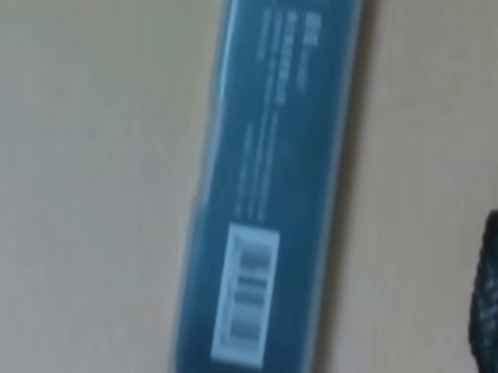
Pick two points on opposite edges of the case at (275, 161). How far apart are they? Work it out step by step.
Physical span ≈ 3.2 cm
Opposite edges: (205, 151), (337, 170)
Apparent span = √((337 − 205)² + (170 − 151)²) = 133 px
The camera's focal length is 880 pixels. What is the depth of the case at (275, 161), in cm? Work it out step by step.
Distance from the camera = focal length × physical span / apparent span = 880 × 3.2 / 133 = 21.2 cm
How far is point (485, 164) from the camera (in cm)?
22.1
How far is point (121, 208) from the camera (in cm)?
23.3
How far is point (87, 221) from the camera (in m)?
0.234
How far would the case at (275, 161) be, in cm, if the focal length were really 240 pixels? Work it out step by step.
Distance from the camera = focal length × physical span / apparent span = 240 × 3.2 / 133 = 5.8 cm
